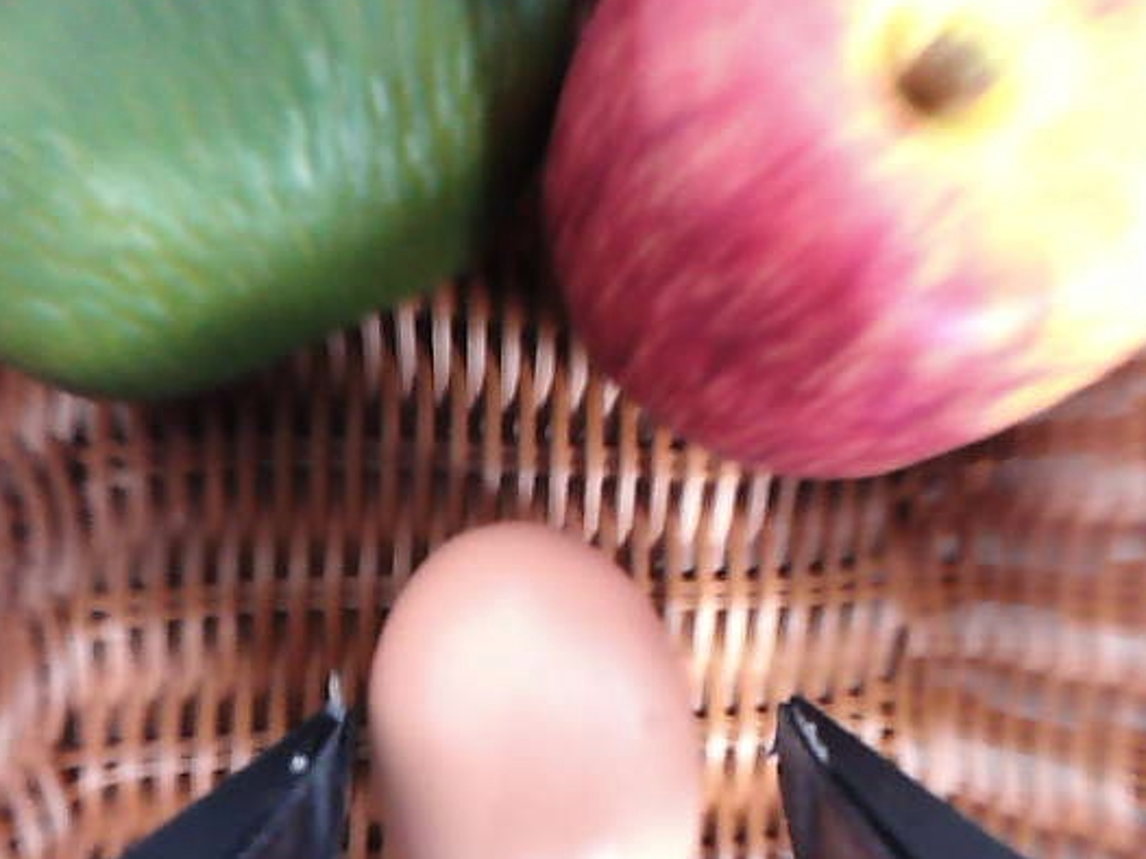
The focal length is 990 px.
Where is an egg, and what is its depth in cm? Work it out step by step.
Position in the image: (530, 711)
Edge pixels: (375, 791), (693, 723)
Size in the image = √((693 - 375)² + (791 - 723)²) = 325 px
Actual size ≈ 4.2 cm
Depth = focal length × actual size / size in the image = 990 × 4.2 / 325 = 12.8 cm
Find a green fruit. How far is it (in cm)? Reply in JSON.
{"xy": [147, 179], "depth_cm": 9.6}
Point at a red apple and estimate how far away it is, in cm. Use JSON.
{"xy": [868, 212], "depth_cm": 8.6}
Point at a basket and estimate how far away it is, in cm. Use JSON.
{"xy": [107, 594], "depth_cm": 14.7}
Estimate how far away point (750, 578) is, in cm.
15.9
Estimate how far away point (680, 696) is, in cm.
12.7
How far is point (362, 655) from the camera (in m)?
0.151
